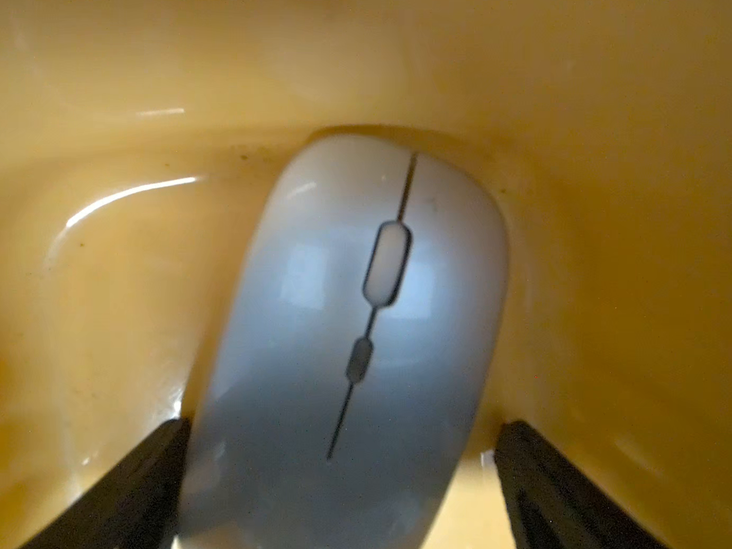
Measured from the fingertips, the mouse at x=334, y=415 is 0.9 inches away.
